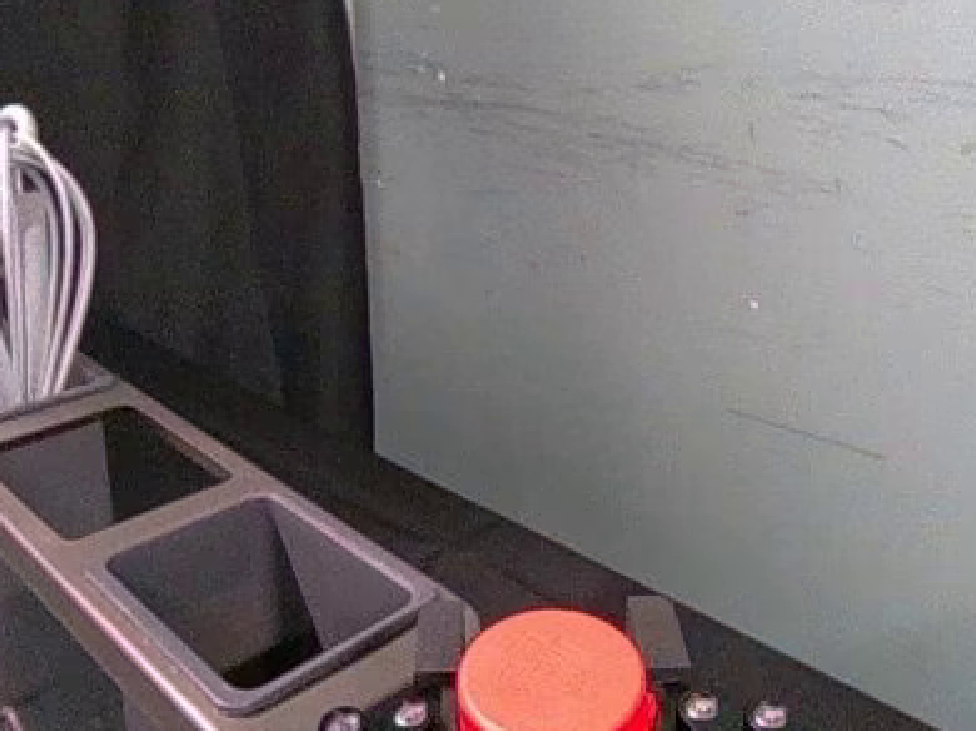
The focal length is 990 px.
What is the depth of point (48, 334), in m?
0.309
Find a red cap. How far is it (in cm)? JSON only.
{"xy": [556, 702], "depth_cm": 13.2}
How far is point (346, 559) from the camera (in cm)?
22.5
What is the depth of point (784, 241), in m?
0.718
